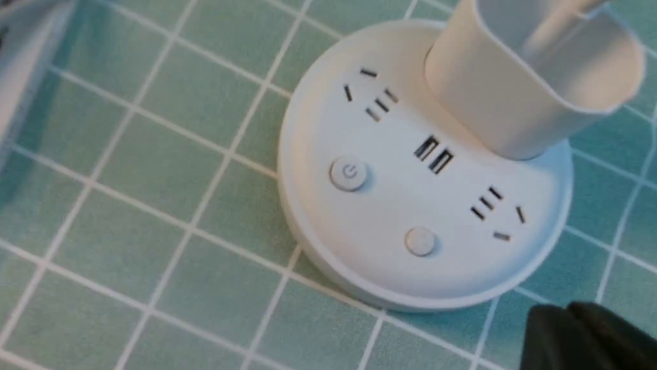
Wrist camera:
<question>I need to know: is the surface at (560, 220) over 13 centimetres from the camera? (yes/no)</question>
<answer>Yes.</answer>
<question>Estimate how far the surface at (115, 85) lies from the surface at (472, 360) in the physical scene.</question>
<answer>About 21.1 centimetres.</answer>
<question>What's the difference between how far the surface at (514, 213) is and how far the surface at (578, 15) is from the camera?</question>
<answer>I'd say 4.9 centimetres.</answer>
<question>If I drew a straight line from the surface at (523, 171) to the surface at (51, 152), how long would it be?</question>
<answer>I'd say 21.3 centimetres.</answer>
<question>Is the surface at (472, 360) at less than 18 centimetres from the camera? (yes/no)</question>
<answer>No.</answer>
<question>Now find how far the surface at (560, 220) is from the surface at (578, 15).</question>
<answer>Just about 9.7 centimetres.</answer>
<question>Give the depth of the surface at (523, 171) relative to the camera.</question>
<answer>The surface at (523, 171) sits about 26.0 centimetres away.</answer>
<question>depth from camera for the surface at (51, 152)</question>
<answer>Roughly 26.4 centimetres from the viewpoint.</answer>
